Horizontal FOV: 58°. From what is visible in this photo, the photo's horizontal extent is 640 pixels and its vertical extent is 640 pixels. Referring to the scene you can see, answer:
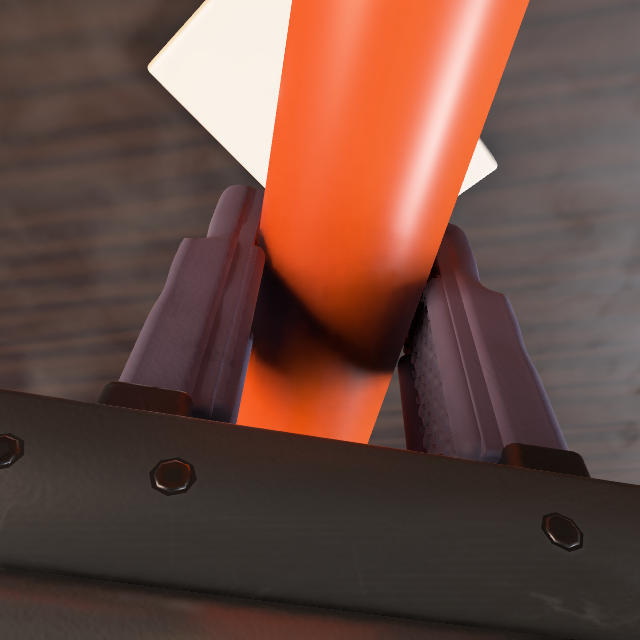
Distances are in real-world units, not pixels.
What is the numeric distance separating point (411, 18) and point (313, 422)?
0.088 meters

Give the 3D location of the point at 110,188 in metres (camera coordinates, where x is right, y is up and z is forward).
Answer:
(-0.093, 0.059, 0.258)

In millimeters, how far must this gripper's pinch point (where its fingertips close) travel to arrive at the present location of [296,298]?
37

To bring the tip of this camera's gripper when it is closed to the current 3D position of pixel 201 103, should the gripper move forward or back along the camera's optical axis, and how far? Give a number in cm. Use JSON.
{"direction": "forward", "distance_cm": 7.1}

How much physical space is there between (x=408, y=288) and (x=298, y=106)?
4.2cm

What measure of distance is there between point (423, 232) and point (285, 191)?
27 millimetres

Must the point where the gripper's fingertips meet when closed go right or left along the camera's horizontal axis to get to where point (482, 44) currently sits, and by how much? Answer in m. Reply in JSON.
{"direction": "right", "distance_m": 0.021}

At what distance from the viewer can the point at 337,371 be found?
127 mm

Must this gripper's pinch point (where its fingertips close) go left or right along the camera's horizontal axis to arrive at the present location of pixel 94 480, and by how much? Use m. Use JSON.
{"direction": "left", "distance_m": 0.027}

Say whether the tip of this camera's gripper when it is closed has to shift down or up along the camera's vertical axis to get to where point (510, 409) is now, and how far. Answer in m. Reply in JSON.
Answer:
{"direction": "down", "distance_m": 0.032}

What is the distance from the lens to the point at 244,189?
0.138m

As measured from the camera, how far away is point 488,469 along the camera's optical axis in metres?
0.070

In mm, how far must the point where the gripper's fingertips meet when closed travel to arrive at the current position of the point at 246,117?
102

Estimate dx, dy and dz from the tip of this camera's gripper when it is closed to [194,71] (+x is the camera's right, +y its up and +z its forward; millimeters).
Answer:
(-52, 75, 64)

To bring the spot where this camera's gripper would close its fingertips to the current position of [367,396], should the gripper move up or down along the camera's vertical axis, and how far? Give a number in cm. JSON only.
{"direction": "down", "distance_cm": 3.6}

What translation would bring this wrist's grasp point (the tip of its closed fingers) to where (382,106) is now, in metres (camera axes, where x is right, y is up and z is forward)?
(0.006, 0.016, -0.060)

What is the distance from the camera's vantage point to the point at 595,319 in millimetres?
292

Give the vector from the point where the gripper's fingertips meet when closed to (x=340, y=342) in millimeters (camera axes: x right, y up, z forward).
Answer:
(0, -23, -30)

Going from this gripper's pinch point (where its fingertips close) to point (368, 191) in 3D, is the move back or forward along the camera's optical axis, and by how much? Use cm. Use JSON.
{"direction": "back", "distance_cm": 5.1}

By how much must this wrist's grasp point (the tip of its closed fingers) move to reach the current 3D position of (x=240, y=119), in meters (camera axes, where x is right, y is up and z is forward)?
(-0.036, 0.061, 0.075)
